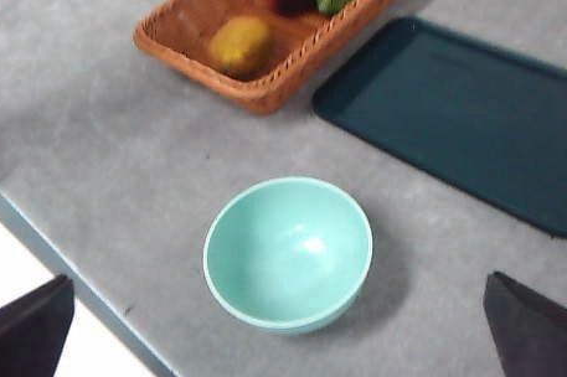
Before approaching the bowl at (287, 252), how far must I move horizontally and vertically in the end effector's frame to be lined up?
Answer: right: 0.6 centimetres, down: 15.8 centimetres
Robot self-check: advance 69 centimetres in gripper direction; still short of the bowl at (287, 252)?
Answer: no
